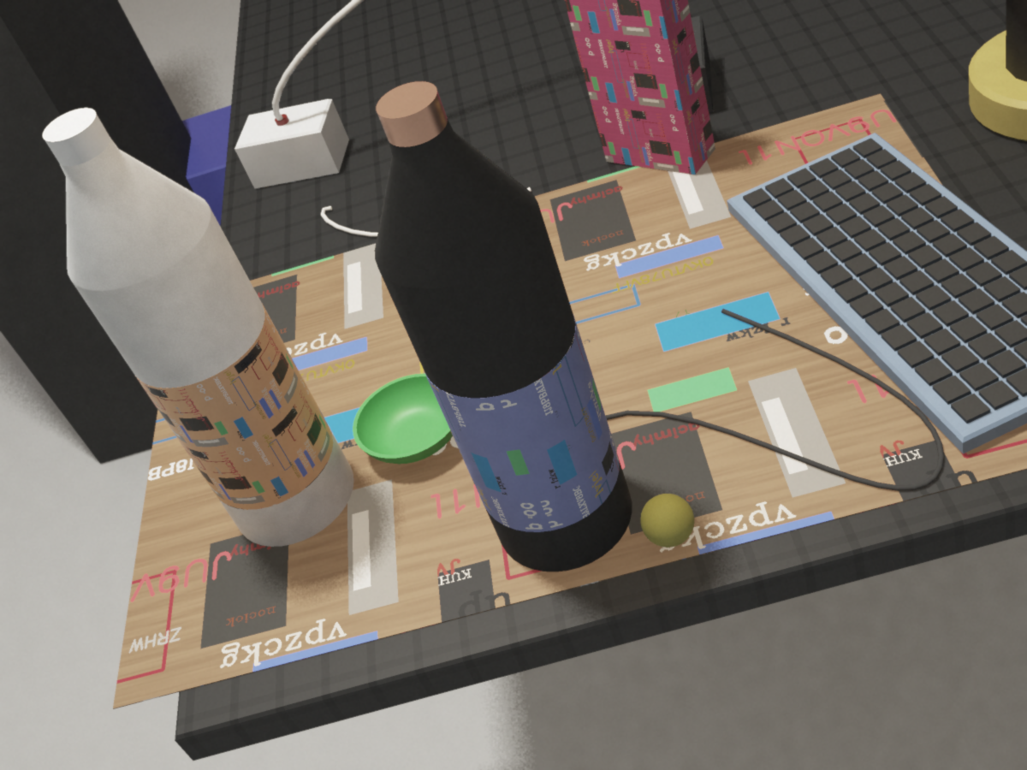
Looking at this photo, what's the depth of point x=252, y=525 (m)? -> 0.813
Depth of point x=268, y=318 from the viewer (m)? -> 0.754
The ball at x=667, y=520 from the keyboard at x=906, y=281, distance (m)? -> 0.251
Let me know the depth of the keyboard at x=906, y=281. Measure in m. -> 0.818
Using depth, how far is point x=252, y=525 from the bowl at x=401, y=422 (m)? -> 0.130
Would the bowl at x=401, y=422 be farther from the viewpoint than the ball at x=667, y=520? -> yes
What's the front-to-back distance from point x=660, y=177 to point x=899, y=749, relative to the camera (m)? -> 0.478
